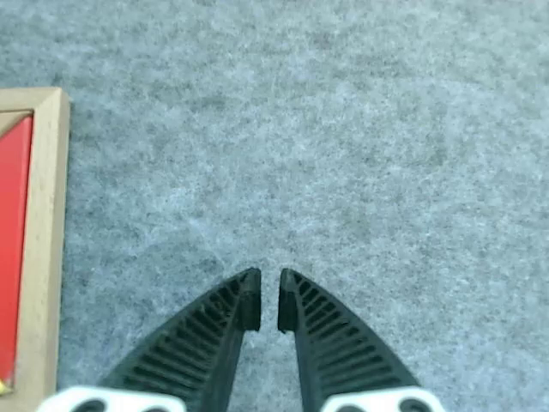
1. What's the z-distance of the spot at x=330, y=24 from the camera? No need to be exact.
Approx. 18 cm
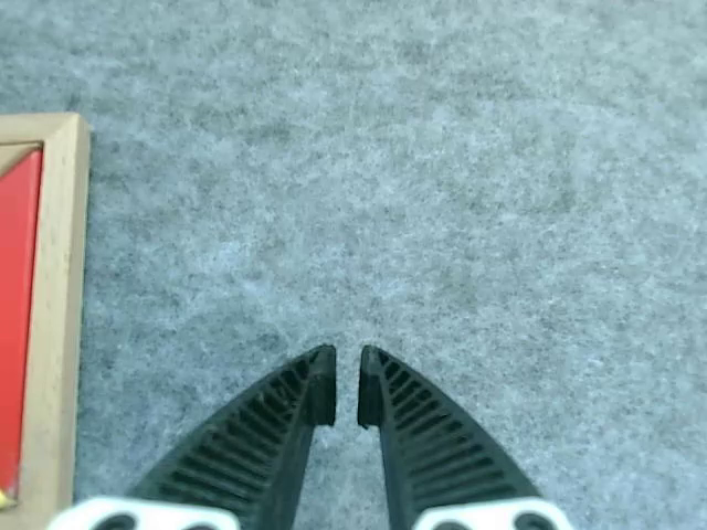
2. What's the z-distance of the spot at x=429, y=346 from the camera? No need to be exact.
Approx. 15 cm
